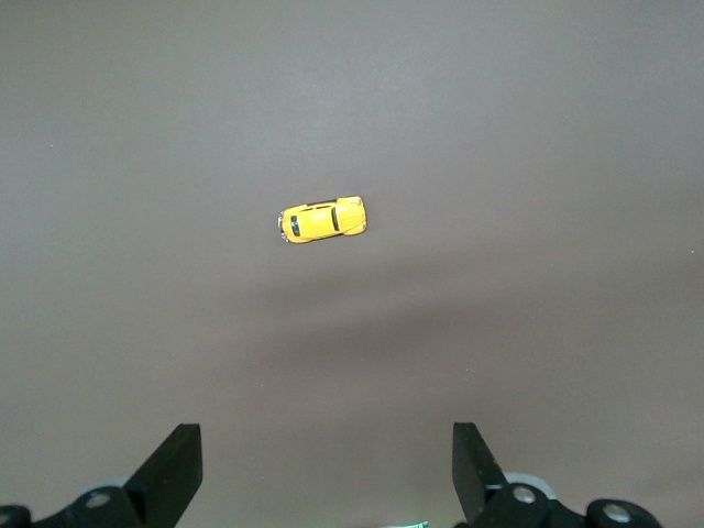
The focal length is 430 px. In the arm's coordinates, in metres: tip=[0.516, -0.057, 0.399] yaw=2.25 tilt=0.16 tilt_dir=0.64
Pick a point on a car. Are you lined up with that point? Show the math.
Car: at (321, 218)
Where the gripper would land: (348, 240)
Gap right in the image ≈ -0.031 m
Gap up in the image ≈ 0.034 m
Image right, in the arm's axes = (cos(yaw), sin(yaw)) = (cos(2.25), sin(2.25)) = (-0.628, 0.778)
Image up, in the arm's axes = (-sin(yaw), cos(yaw)) = (-0.778, -0.628)
Move = gap right × image right + gap up × image up = -0.031 × (-0.628, 0.778) + 0.034 × (-0.778, -0.628) = (-0.007, -0.045) m
Goal = tip + move = (0.516, -0.057) + (-0.007, -0.045) = (0.509, -0.102) m
Length of the move = √((-0.007)² + (-0.045)²) = 0.046 m
Lined up (within 0.02 m)? 0.046 ≥ 0.02, so no
